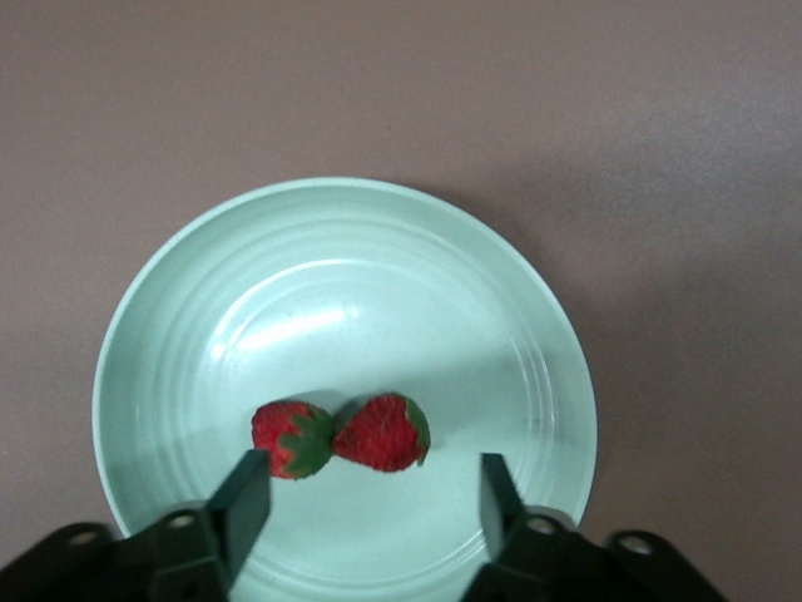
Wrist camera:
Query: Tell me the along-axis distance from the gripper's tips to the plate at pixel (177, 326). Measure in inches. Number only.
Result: 1.7
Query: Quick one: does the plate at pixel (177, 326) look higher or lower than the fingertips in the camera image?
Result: higher
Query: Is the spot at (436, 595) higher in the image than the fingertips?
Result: no
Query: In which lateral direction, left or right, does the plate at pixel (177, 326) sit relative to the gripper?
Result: left
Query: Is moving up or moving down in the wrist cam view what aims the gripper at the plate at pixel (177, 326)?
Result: up
